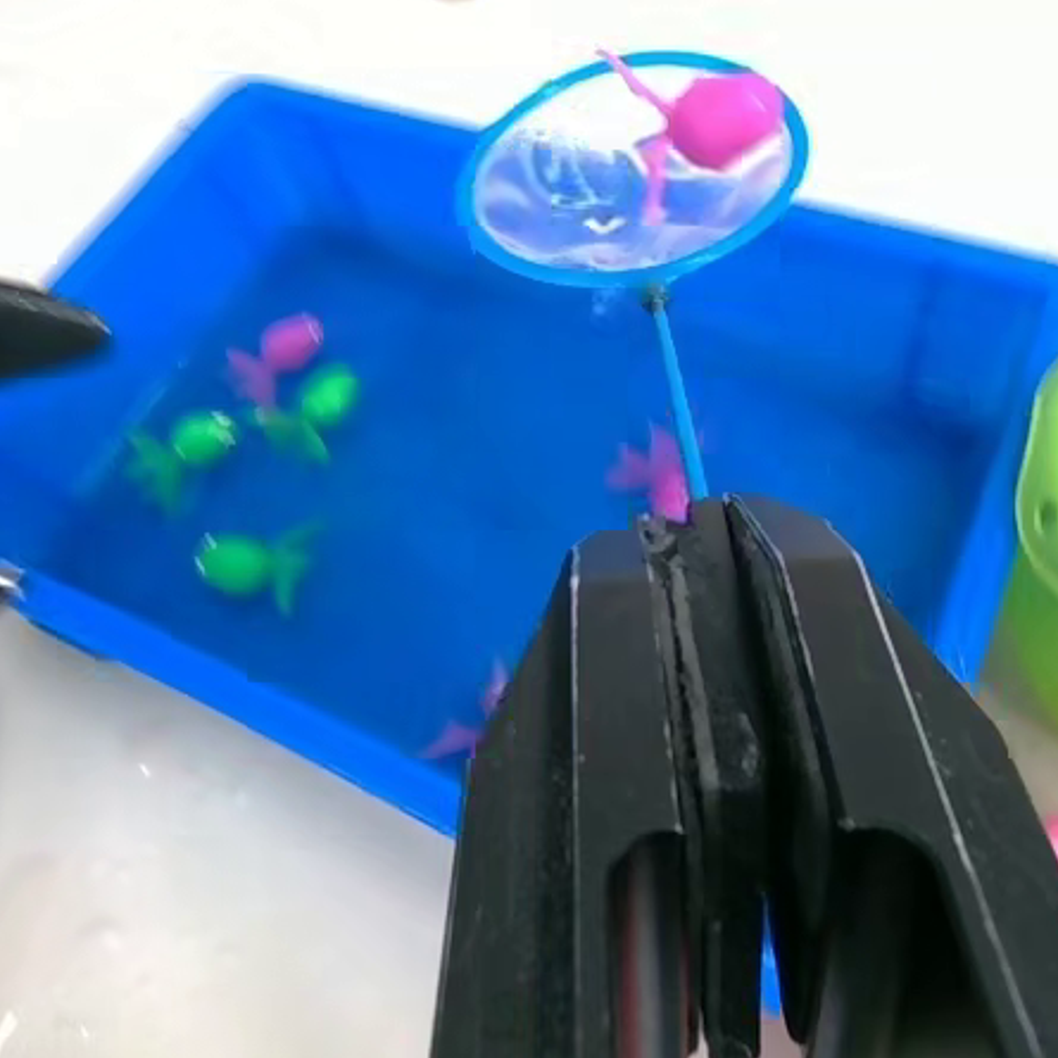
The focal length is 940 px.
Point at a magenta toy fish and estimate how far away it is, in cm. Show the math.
Position in the image: (286, 348)
Opposite edges: (238, 394), (303, 314)
Apparent size = sqrt((303 - 238)**2 + (394 - 314)**2) = 103 px
Actual size ~ 3.7 cm
Depth = focal length * actual size / apparent size = 940 * 3.7 / 103 = 33.8 cm
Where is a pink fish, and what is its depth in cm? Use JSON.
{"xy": [726, 112], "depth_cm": 20.4}
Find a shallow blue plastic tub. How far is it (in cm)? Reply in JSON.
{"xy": [868, 360], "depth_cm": 29.1}
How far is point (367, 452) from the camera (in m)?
0.315
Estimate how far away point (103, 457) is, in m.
0.303
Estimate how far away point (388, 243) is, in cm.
36.1
